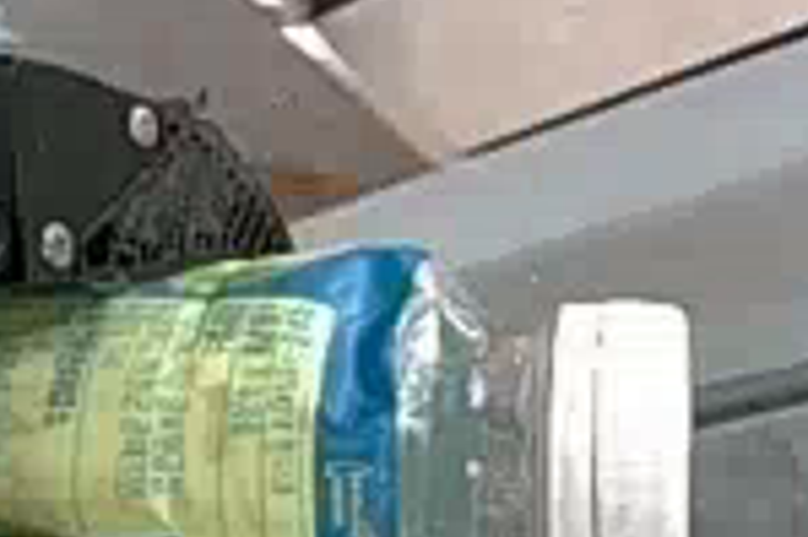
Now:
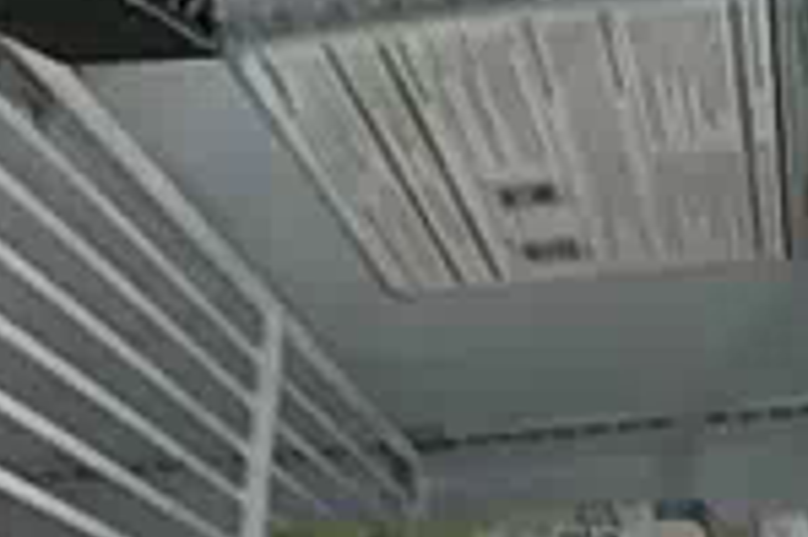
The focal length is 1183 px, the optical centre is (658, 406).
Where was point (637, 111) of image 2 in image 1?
out of view
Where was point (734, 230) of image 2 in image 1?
out of view
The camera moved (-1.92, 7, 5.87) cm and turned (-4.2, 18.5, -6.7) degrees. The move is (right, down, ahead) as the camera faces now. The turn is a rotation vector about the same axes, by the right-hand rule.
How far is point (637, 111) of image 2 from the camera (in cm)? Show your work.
Same point in image 1: out of view, so can't triangulate
Depth by eye ~ 33.5 cm
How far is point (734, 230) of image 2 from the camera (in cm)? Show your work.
Same point in image 1: out of view, so can't triangulate
Depth by eye ~ 39.4 cm
